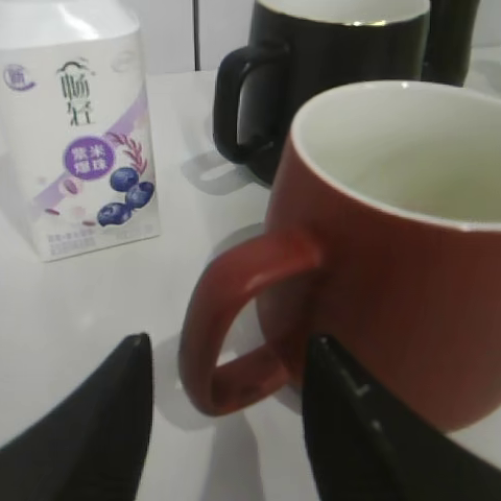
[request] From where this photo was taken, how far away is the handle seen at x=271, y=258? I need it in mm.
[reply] 128 mm.
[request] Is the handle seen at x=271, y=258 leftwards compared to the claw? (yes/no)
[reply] No.
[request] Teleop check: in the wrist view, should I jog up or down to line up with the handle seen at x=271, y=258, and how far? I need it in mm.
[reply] Up: 24 mm.
